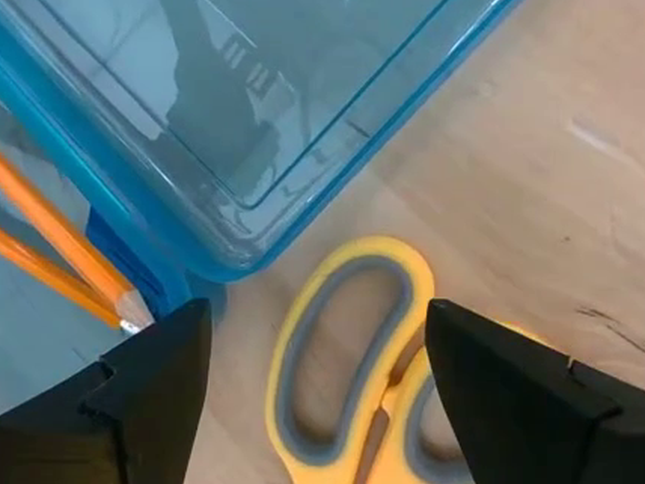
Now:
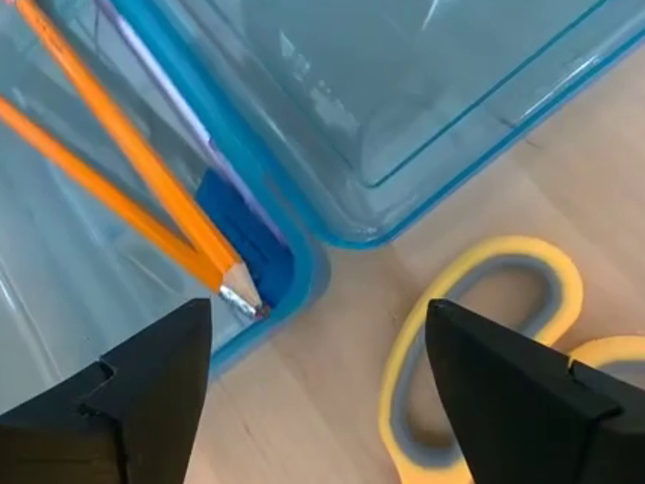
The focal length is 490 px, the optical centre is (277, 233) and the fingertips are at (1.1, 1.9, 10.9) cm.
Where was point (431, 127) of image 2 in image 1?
[300, 144]
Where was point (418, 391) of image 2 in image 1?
[303, 393]
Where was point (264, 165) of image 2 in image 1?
[142, 199]
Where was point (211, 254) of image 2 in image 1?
[100, 284]
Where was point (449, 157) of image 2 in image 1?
[316, 172]
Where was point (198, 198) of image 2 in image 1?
[86, 235]
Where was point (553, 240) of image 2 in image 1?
[404, 237]
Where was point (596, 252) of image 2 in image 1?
[443, 245]
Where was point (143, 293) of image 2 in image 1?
[36, 327]
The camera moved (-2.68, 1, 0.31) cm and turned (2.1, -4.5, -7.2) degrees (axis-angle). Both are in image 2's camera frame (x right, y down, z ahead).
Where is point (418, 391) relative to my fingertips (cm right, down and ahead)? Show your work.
Match in image 1: (303, 393)
Lens distortion: small
Corrected for the turn = (303, 393) rotated by (-2.1, 4.5, 7.2) degrees = (320, 419)
Disparity in x = 320 − 418 = -98 px
Pixels from centre = 320 − 277 = 43 px
Depth = (focal length × move right − pixels from centre × move ahead) ÷ disparity = (490 × (-2.68) − 43 × 0.31) ÷ (-98) = (-1313.2 − 13.33) ÷ (-98) = -1326.53 ÷ (-98) = 13.5 cm
Right of the camera = (x − centre x) × depth ÷ focal length = (418 − 277) × 13.5 ÷ 490 = 3.9 cm
Down from the camera = (y − centre y) × depth ÷ focal length = (391 − 233) × 13.5 ÷ 490 = 4.4 cm
Offset = (right, down, depth) − fingertips = (3.9, 4.4, 13.5) − (1.1, 1.9, 10.9) = (2.8, 2.5, 2.6) cm
Between the fingers? no
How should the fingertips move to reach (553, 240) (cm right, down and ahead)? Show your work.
Match in image 1: (404, 237)
Lens distortion: small
Corrected for the turn = (404, 237) rotated by (-2.1, 4.5, 7.2) degrees = (443, 274)
Disparity in x = 443 − 553 = -110 px
Pixels from centre = 443 − 277 = 166 px
Depth = (focal length × move right − pixels from centre × move ahead) ÷ disparity = (490 × (-2.68) − 166 × 0.31) ÷ (-110) = (-1313.2 − 51.46) ÷ (-110) = -1364.66 ÷ (-110) = 12.4 cm
Right of the camera = (x − centre x) × depth ÷ focal length = (553 − 277) × 12.4 ÷ 490 = 7.0 cm
Down from the camera = (y − centre y) × depth ÷ focal length = (240 − 233) × 12.4 ÷ 490 = 0.2 cm
Offset = (right, down, depth) − fingertips = (7.0, 0.2, 12.4) − (1.1, 1.9, 10.9) = (5.9, -1.7, 1.5) cm
Between the fingers? no
